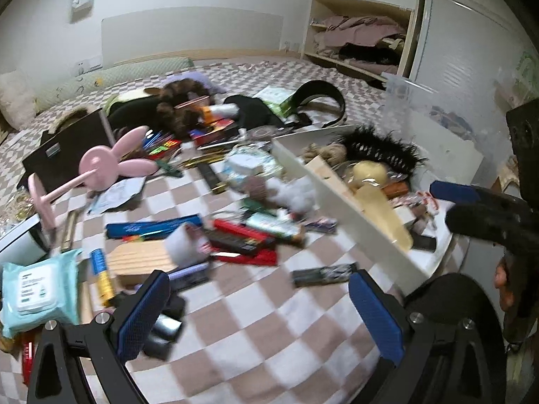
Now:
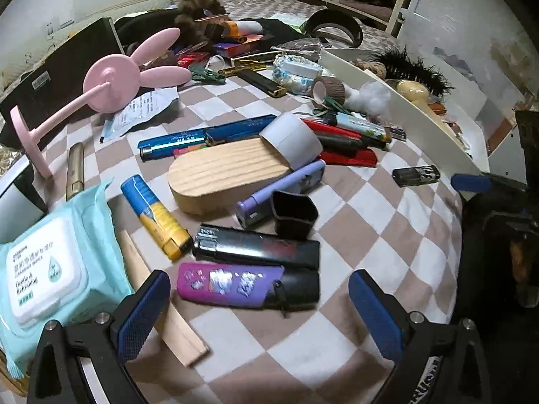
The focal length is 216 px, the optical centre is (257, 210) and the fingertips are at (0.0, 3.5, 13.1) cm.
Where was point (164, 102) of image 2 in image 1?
[131, 193]
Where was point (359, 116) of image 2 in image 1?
[282, 214]
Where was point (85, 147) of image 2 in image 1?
[78, 214]
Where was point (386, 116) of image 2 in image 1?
[317, 210]
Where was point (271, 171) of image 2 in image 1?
[164, 267]
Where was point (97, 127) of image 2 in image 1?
[89, 199]
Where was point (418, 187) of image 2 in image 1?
[322, 288]
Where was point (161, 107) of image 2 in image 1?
[128, 197]
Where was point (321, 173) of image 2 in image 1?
[208, 272]
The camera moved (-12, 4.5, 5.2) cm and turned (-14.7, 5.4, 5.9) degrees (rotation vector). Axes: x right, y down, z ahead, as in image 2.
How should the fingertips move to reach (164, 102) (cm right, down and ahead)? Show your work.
Same point in image 1: (131, 193)
Lens distortion: too large to triangulate
Depth by eye ≈ 19.7 cm
Right of the camera ≈ -10.1 cm
Down from the camera ≈ -11.7 cm
From the fingertips = (right, down, depth) − fingertips = (-10.1, -11.7, 19.7) − (0.0, 3.5, 13.1) = (-10.1, -15.2, 6.6) cm
Would the fingertips close on that exact spot? no
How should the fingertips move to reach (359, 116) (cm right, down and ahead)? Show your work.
Same point in image 1: (282, 214)
Lens distortion: too large to triangulate
Depth by eye ≈ 22.3 cm
Right of the camera ≈ 12.3 cm
Down from the camera ≈ -11.4 cm
From the fingertips = (right, down, depth) − fingertips = (12.3, -11.4, 22.3) − (0.0, 3.5, 13.1) = (12.3, -14.9, 9.2) cm
Would the fingertips close on that exact spot? no
